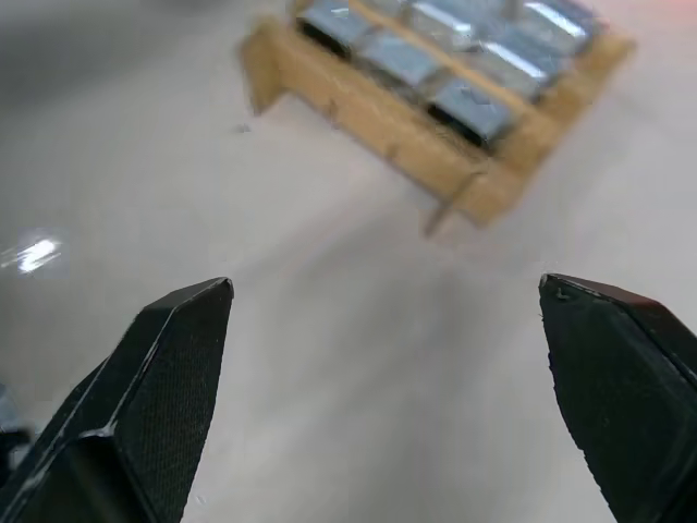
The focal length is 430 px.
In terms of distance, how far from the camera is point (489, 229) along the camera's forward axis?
0.248 metres

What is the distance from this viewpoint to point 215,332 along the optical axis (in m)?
0.089

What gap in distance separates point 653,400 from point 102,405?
7.8cm

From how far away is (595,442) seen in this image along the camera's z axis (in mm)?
76

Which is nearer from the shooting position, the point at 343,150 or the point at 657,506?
the point at 657,506

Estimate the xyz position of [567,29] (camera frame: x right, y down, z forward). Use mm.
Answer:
(133, -136, 252)

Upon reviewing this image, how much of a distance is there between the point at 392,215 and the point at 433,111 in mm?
61

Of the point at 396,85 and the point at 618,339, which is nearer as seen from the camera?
the point at 618,339

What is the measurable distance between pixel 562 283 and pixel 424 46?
0.670 feet

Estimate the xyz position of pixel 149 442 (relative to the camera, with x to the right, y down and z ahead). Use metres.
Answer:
(-0.028, 0.026, 0.062)

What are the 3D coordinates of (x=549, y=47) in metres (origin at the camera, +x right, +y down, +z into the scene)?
(0.123, -0.126, 0.254)

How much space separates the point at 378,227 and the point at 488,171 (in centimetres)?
6.6

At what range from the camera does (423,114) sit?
23.8 cm

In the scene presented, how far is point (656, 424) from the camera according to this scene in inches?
2.42

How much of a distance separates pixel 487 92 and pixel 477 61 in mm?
22

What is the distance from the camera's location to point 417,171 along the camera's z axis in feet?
0.816

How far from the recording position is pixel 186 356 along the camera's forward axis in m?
0.074

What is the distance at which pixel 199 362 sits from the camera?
8.0cm

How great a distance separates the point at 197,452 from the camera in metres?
0.077

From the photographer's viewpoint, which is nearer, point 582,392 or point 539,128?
point 582,392
